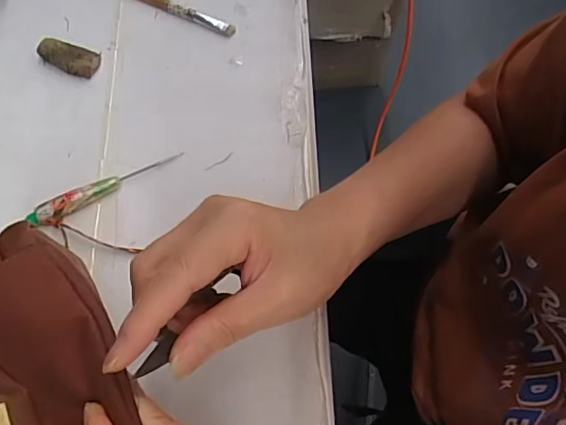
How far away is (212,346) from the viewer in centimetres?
23.9

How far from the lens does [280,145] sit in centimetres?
39.0

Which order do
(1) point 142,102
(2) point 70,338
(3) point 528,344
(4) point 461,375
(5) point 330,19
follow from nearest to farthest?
(2) point 70,338 → (3) point 528,344 → (4) point 461,375 → (1) point 142,102 → (5) point 330,19

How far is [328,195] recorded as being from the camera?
0.32 meters

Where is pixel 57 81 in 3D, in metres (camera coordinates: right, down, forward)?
(-0.185, -0.107, 0.422)

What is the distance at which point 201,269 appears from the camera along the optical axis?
0.22 meters

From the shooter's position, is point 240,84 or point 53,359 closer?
point 53,359

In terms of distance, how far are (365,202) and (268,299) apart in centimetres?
9.4

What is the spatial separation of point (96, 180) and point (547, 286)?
308 millimetres

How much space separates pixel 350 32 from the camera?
1092 mm

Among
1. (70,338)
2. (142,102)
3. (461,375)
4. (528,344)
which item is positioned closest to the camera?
(70,338)

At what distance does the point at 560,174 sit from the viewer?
0.29 meters

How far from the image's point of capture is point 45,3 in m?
0.45

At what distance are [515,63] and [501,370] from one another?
8.21 inches

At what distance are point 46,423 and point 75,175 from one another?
0.20 m

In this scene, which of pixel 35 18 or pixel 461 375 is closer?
pixel 461 375

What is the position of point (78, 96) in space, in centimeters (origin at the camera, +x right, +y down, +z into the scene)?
(-16.5, -9.4, 41.7)

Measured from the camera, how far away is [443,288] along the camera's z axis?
41.6 cm

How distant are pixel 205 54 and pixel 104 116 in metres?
0.10

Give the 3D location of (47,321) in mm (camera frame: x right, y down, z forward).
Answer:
(-102, 47, 223)

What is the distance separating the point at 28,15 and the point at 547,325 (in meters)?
0.46

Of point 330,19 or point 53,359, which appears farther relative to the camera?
point 330,19

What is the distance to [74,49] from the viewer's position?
0.42 meters
